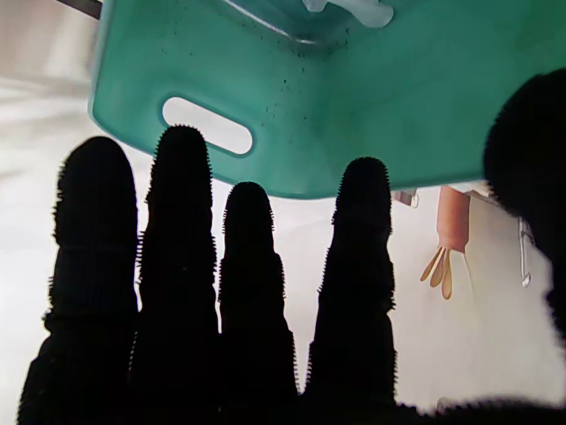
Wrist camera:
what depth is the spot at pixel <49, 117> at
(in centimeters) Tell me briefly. 32.8 centimetres from the camera.
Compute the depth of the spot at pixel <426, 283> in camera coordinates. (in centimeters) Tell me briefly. I'd say 55.1 centimetres.
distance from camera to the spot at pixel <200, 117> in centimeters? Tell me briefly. 39.4 centimetres or so.
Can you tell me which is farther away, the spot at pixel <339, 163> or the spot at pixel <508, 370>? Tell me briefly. Probably the spot at pixel <508, 370>.
